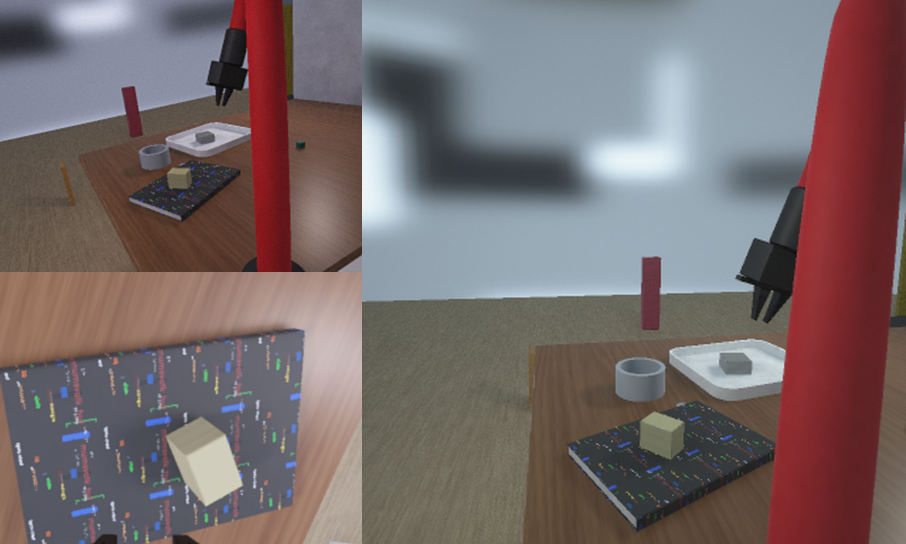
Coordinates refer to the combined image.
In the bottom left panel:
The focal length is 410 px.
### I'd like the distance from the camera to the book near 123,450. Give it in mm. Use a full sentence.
In this image, the depth of the book near 123,450 is roughly 323 mm.

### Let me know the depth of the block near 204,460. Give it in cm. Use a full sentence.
From the viewpoint of this photo, the block near 204,460 is 30.8 cm away.

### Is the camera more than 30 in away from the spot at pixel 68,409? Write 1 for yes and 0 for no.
0

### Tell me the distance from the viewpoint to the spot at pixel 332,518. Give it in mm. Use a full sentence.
In this image, the depth of the spot at pixel 332,518 is roughly 1515 mm.

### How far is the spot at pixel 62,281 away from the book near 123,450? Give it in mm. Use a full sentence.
Measured in 3D, the distance from the spot at pixel 62,281 to the book near 123,450 is 135 mm.

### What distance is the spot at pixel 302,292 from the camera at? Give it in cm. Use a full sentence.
The spot at pixel 302,292 is at a depth of 36.1 cm.

